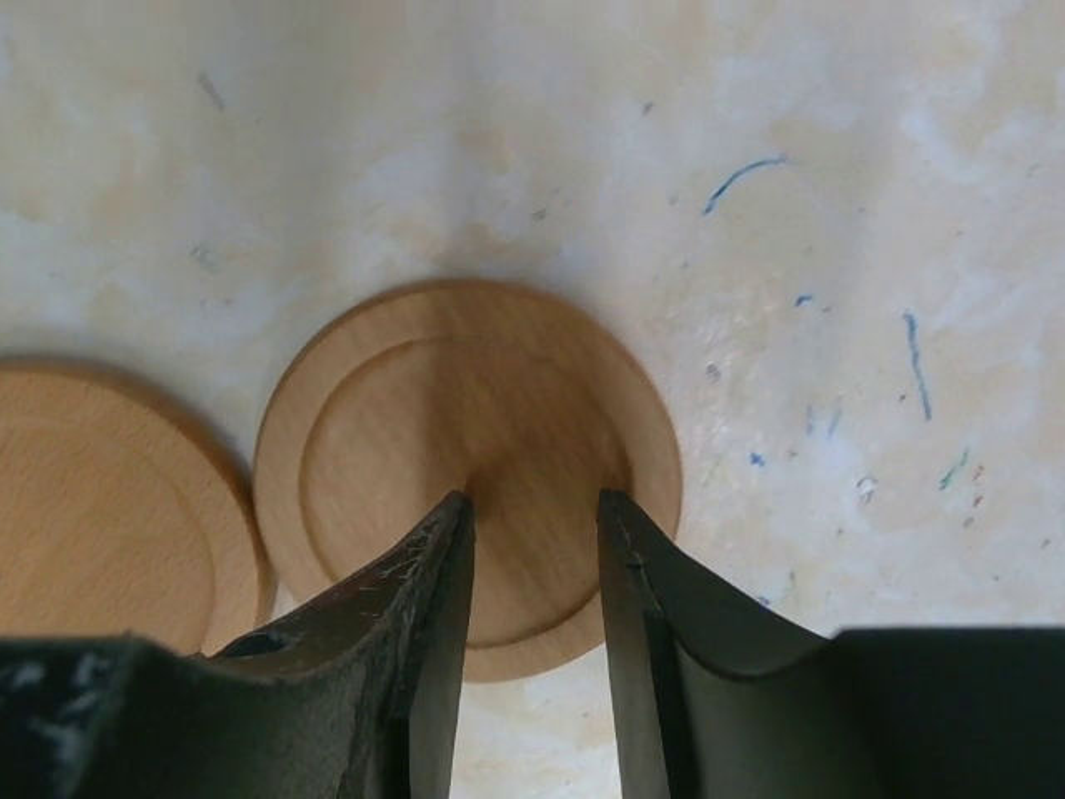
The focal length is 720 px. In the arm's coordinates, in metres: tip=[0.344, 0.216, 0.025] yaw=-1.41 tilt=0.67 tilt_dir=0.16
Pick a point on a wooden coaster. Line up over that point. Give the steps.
Wooden coaster: at (468, 390)
Where the gripper would land: (540, 496)
Offset right in the picture ~ -0.015 m
Offset up in the picture ~ 0.023 m
Picture right, in the arm's axes = (cos(yaw), sin(yaw)) = (cos(-1.41), sin(-1.41)) = (0.160, -0.987)
Picture up, in the arm's axes = (-sin(yaw), cos(yaw)) = (0.987, 0.160)
Move = offset right * picture right + offset up * picture up = -0.015 * (0.160, -0.987) + 0.023 * (0.987, 0.160) = (0.020, 0.018) m
New position = tip + move = (0.344, 0.216) + (0.020, 0.018) = (0.364, 0.234) m
Length of the move = sqrt(0.020**2 + 0.018**2) = 0.027 m
Lined up already (within 0.02 m)? 0.027 >= 0.02, so no
